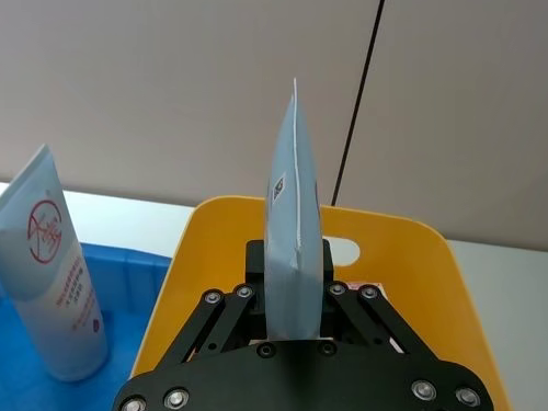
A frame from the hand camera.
Prompt: Which one is more in the foreground, point (417, 356) or point (247, 114)?
Response: point (417, 356)

Prompt: Could you check which is nearer to the camera, point (475, 220) or point (433, 105)?
Response: point (433, 105)

Prompt: Need the farther of point (129, 118) and point (306, 381) from the camera.
Response: point (129, 118)

